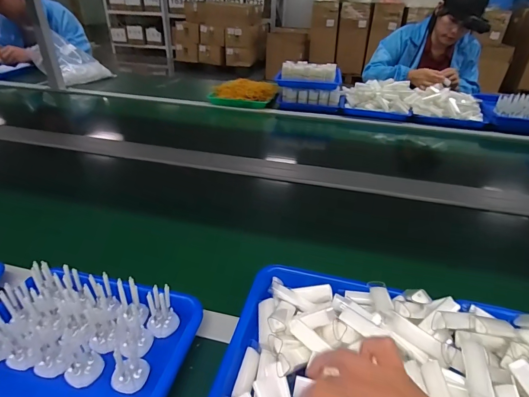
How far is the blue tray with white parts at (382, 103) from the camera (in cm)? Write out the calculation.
Edges: (343, 87), (413, 92)
Real size ~ 26.3 cm
Size in the image = sqrt((413 - 343)**2 + (92 - 87)**2) = 70 px
Focal length ~ 330 px
Depth = focal length * real size / size in the image = 330 * 26.3 / 70 = 124.0 cm
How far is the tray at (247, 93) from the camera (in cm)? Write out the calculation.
Edges: (212, 90), (275, 96)
Real size ~ 25.1 cm
Size in the image = sqrt((275 - 212)**2 + (96 - 90)**2) = 63 px
Depth = focal length * real size / size in the image = 330 * 25.1 / 63 = 131.5 cm
